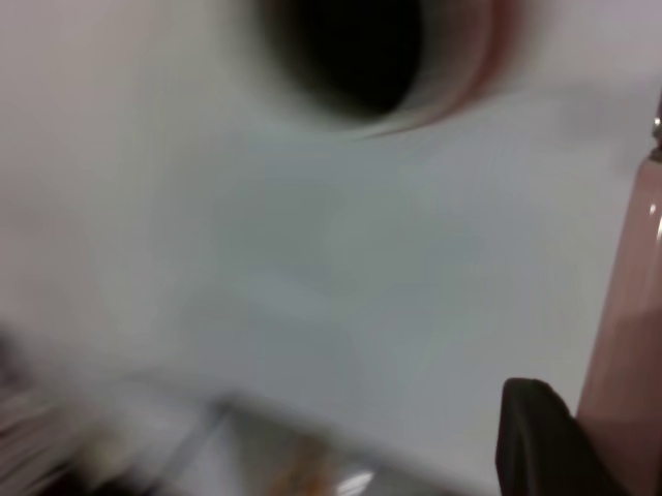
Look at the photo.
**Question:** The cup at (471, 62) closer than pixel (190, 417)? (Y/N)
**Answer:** Y.

